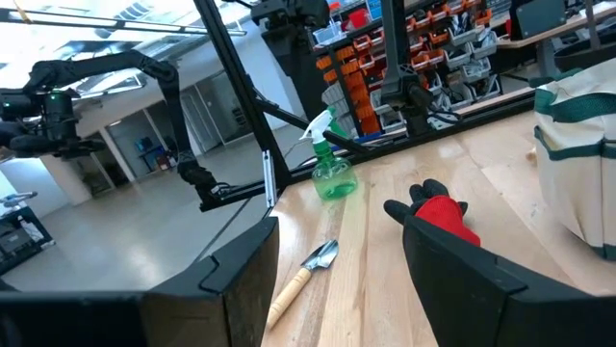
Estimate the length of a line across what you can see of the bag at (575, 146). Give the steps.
Real size ≈ 14.7 cm
Endpoints: (575, 70), (575, 233)
Size in the image = 233 - 70 = 163 px
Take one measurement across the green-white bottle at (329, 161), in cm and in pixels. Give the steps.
Real size ≈ 16.4 cm
Endpoints: (316, 117), (340, 197)
Size in the image = √((340 - 316)² + (197 - 117)²) = 84 px
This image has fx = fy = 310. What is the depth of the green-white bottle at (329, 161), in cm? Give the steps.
Distance = focal length · real size / size in the image = 310 · 16.4 / 84 = 60.5 cm
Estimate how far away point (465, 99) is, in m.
2.21
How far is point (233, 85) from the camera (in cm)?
75.3
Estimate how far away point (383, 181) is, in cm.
61.8
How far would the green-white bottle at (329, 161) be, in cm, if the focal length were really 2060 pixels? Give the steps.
Distance = focal length · real size / size in the image = 2060 · 16.4 / 84 = 402.2 cm
